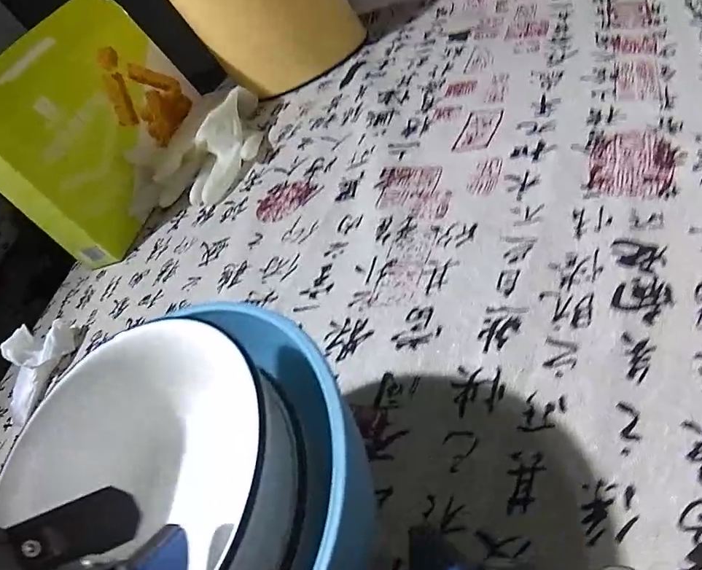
Work out how far the surface at [558, 429] is from the camera's viewpoint. Reply in plain English. -> It's 17.3 centimetres away.
The surface at [248, 11] vs the surface at [68, 489]: how much deeper into the scene is the first? Reply in plain English. -> The gap is 29.2 centimetres.
Judging by depth only, is the surface at [514, 358] nearer to the viewer than the surface at [56, 503]? (yes/no) -> no
How far off is the surface at [310, 509] from whoever took this picture? Reply in plain English. -> Approximately 11.4 centimetres.
How far back from the lens is the surface at [646, 196]? Reply in plain English. -> The surface at [646, 196] sits about 22.5 centimetres away.
